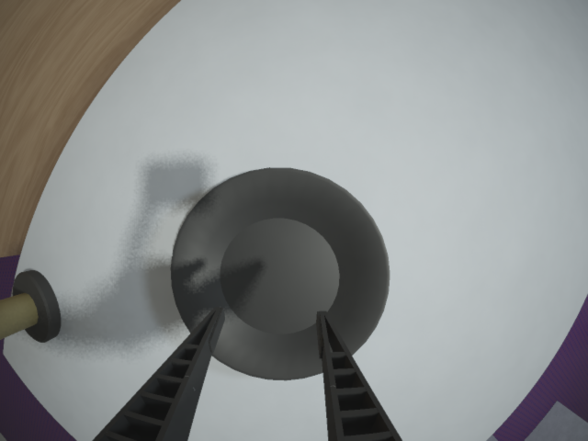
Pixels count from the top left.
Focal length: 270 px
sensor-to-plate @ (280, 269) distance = 21 cm
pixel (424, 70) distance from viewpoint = 21 cm
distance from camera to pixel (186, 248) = 20 cm
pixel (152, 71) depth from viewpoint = 22 cm
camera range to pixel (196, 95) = 21 cm
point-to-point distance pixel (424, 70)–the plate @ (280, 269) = 23 cm
